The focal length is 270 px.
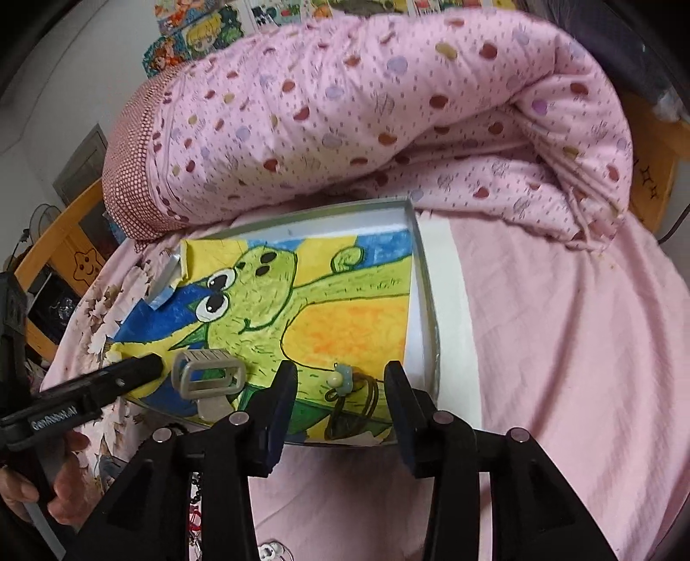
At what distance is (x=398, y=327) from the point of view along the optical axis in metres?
0.221

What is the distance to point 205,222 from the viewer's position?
0.414 meters

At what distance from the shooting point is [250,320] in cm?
26.9

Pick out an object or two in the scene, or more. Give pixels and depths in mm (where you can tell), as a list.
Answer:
- pink sheet (560, 345): 158 mm
- shallow tray (424, 276): 212 mm
- rolled dotted quilt (387, 108): 195 mm
- hair clip (206, 376)

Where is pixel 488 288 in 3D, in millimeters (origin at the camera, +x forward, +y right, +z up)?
(218, 137, 11)

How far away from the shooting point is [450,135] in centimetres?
26.0

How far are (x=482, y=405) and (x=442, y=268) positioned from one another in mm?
141

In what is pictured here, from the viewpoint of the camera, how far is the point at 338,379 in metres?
0.181

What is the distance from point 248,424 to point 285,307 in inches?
7.82

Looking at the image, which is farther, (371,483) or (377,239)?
(377,239)

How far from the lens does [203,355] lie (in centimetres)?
19.1

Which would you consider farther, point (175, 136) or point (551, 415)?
point (175, 136)

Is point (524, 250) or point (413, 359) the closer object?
point (413, 359)

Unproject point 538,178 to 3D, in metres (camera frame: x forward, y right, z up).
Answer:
(0.221, 0.231, 0.142)

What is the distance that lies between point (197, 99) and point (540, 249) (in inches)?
19.95

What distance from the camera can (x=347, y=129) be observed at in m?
0.220

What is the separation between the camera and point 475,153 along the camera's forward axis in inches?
10.21

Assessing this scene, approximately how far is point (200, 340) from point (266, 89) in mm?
303
